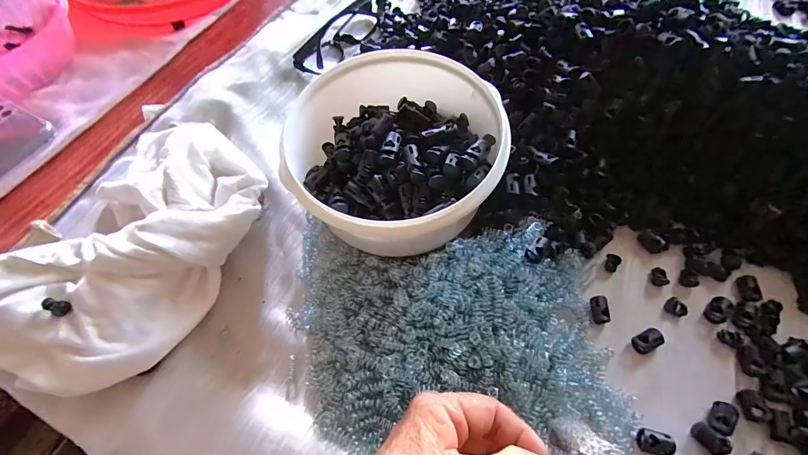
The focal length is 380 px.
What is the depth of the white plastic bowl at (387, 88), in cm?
30.5
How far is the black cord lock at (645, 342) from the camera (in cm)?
28.0
